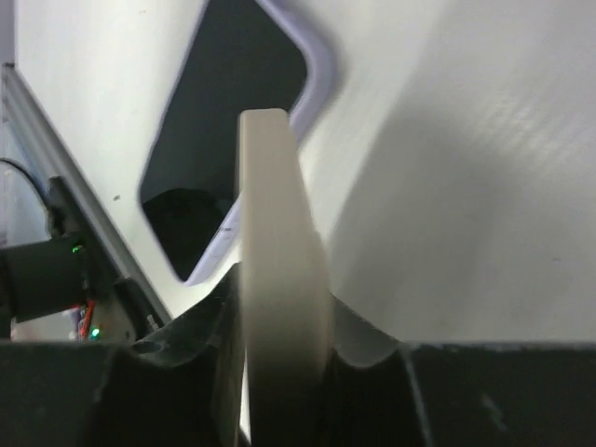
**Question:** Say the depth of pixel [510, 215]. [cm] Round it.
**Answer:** 11 cm

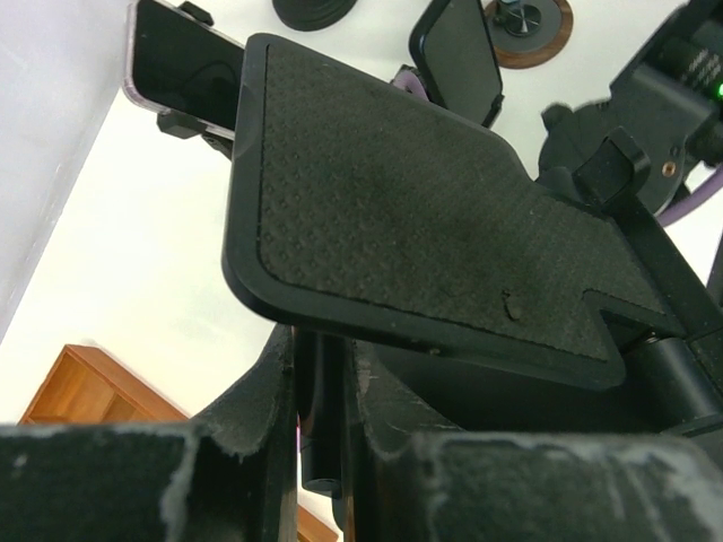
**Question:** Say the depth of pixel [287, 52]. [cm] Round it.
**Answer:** 9 cm

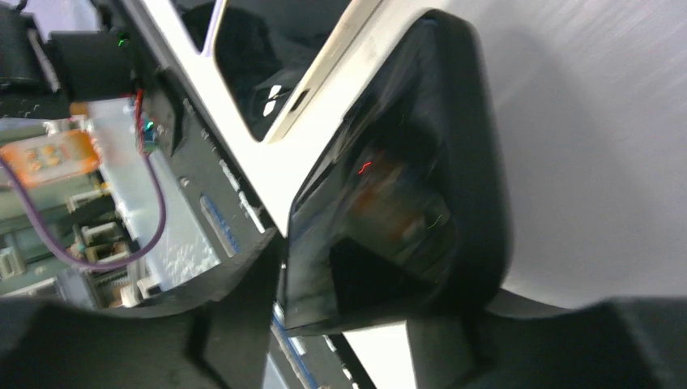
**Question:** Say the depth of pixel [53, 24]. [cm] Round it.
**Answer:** 57 cm

